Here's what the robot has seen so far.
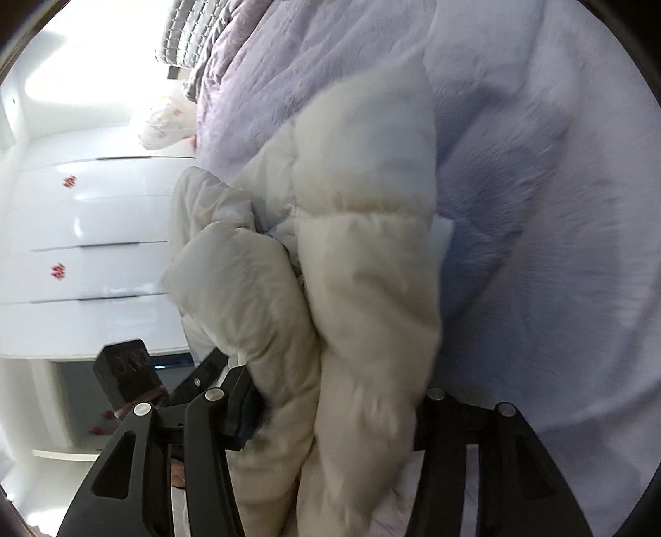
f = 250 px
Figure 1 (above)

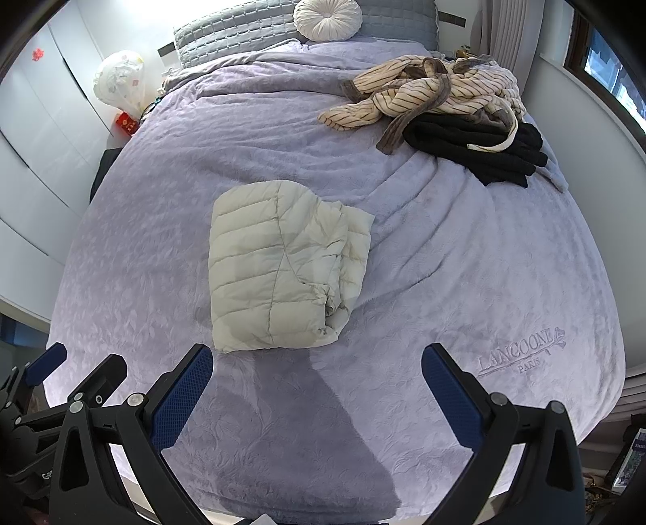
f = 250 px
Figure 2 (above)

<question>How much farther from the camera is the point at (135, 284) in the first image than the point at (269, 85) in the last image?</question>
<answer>628 mm</answer>
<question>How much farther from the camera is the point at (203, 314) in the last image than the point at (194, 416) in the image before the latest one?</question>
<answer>304 mm</answer>
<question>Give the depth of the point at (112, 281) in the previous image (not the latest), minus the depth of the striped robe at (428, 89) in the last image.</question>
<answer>886 mm</answer>
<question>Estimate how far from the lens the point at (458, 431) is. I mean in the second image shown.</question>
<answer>67 mm</answer>
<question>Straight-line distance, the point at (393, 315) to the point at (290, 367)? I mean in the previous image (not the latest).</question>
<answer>41 mm</answer>
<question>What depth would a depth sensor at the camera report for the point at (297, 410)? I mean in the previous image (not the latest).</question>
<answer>85 mm</answer>
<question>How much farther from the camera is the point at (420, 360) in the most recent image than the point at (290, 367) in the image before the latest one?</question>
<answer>197 mm</answer>
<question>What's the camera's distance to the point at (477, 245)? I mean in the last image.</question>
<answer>331 mm</answer>
